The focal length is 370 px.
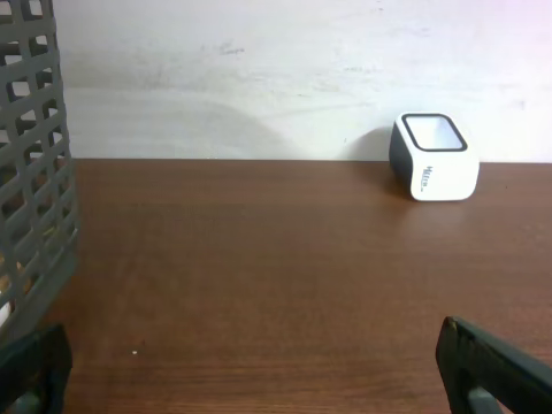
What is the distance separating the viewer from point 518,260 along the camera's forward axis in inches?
16.34

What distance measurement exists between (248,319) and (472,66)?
1.665 feet

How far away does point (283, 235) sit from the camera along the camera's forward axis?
0.440 m

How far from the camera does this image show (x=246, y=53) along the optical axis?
1.824 ft

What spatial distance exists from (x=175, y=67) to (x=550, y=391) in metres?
0.591

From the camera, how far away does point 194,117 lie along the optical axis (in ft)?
1.979

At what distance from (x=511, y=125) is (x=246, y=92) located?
43.0 cm

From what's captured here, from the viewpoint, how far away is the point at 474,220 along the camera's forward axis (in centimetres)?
48.7

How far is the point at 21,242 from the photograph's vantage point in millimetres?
266

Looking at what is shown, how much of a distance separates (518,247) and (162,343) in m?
0.398

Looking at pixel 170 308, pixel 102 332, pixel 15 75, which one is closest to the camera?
pixel 15 75

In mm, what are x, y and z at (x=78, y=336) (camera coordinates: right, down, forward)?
(-164, 108, 300)

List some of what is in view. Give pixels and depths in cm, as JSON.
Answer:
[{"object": "scanner", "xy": [434, 156], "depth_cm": 49.9}]

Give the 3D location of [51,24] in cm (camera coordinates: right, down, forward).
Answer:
(-16.9, -13.7, 27.0)

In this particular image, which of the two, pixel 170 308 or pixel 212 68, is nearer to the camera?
pixel 170 308

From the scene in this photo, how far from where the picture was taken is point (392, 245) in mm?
432

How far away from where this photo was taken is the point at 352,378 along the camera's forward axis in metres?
0.280

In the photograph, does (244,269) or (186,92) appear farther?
(186,92)
